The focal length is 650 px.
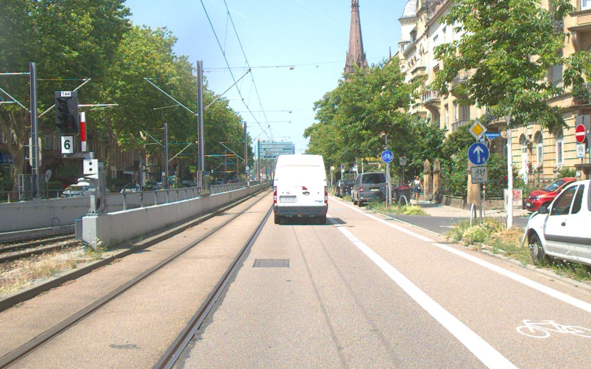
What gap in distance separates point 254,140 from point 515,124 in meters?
51.3

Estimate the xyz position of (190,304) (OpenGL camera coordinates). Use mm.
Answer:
(-1324, -1453, -8312)

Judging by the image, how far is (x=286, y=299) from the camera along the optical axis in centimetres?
865

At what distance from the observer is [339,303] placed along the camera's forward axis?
836 centimetres

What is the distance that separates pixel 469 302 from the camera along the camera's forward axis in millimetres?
8559

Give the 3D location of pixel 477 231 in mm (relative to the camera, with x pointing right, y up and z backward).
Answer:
(4503, -1097, -16058)

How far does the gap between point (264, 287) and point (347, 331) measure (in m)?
3.08

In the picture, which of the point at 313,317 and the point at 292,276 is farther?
the point at 292,276

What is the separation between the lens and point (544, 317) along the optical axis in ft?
24.7

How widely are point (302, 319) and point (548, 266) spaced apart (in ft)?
20.5

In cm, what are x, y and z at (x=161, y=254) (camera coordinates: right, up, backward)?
(-291, -146, -1431)

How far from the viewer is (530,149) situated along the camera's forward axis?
3940 cm

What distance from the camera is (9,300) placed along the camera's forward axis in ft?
27.0

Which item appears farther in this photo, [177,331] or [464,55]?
[464,55]

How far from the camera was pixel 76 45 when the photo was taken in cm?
4413

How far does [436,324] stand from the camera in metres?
7.12

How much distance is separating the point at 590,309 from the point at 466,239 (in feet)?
28.9

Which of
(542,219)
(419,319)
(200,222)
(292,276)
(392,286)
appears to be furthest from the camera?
(200,222)

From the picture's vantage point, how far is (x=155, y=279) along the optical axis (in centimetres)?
1043

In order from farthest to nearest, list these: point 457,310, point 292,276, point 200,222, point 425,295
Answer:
point 200,222, point 292,276, point 425,295, point 457,310

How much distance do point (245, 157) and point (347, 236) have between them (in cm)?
4751

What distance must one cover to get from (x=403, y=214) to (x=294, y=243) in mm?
14781

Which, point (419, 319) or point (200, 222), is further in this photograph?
point (200, 222)
